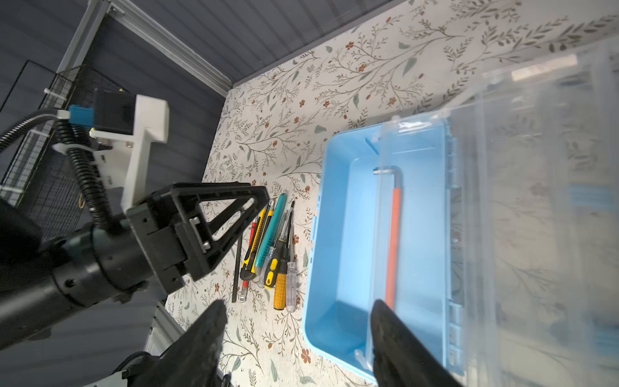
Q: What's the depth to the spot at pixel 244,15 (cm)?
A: 55.4cm
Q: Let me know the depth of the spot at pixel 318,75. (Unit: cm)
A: 49.7cm
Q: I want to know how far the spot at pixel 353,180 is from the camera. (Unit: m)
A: 0.361m
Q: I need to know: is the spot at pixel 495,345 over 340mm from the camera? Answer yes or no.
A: no
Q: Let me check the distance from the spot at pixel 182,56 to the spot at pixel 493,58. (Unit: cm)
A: 79.7cm
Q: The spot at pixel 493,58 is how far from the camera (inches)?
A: 11.1in
